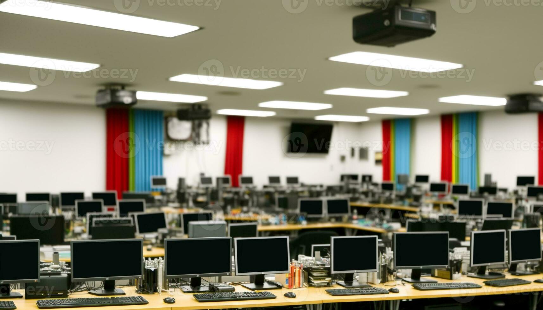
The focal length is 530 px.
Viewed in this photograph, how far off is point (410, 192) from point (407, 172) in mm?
2873

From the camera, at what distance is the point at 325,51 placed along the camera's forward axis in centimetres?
642

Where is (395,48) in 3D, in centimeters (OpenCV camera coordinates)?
(147, -126, 627)

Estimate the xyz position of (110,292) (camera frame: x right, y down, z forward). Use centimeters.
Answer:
(-142, 121, 466)

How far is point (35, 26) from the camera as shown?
5.31 metres

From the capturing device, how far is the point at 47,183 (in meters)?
13.2

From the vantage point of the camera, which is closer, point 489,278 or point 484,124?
point 489,278

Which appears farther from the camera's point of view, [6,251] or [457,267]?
[457,267]

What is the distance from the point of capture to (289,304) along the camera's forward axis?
15.1ft

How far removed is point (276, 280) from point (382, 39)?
2558 mm

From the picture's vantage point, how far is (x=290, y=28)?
530 centimetres

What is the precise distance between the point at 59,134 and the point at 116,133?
1464 mm

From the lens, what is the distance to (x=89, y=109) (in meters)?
13.9

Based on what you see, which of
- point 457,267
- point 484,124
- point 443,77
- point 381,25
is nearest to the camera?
point 381,25

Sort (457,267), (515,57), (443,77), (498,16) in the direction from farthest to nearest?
(443,77) > (515,57) > (457,267) > (498,16)

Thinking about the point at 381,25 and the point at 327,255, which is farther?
the point at 327,255

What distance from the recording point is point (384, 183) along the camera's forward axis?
15141 mm

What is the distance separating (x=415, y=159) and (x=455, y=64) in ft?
32.0

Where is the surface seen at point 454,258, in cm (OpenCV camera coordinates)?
(196, 111, 568)

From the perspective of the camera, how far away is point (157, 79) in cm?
885

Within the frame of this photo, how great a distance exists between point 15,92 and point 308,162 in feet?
31.8

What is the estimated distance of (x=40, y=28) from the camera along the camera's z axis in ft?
17.8

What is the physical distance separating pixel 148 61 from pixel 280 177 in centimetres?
994
